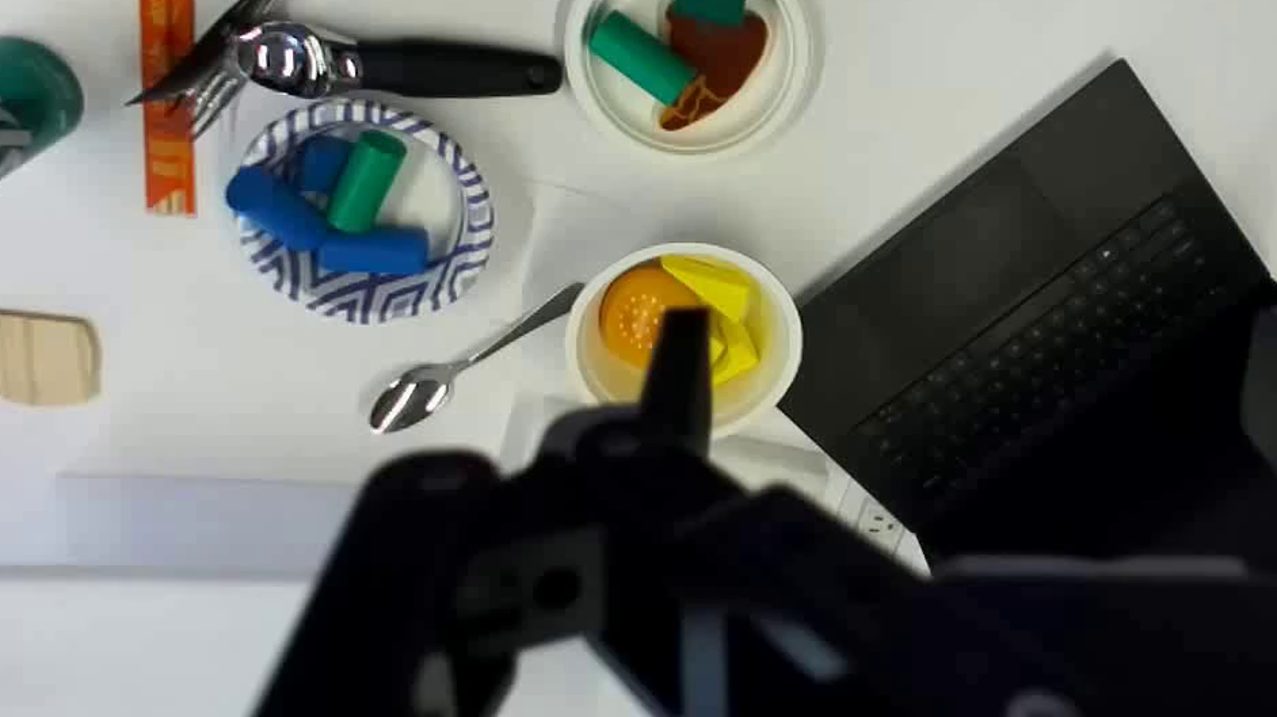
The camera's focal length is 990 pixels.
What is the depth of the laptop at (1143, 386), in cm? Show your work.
Actual span ≈ 33.3 cm
Endpoints: (938, 558), (1271, 280)
Span in the image = sqrt((1271 - 938)^2 + (558 - 280)^2) = 434 px
Distance from the camera = focal length * actual span / span in the image = 990 * 33.3 / 434 = 76.0 cm
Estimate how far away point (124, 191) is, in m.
0.616
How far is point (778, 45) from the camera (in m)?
0.624
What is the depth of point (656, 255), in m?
0.643
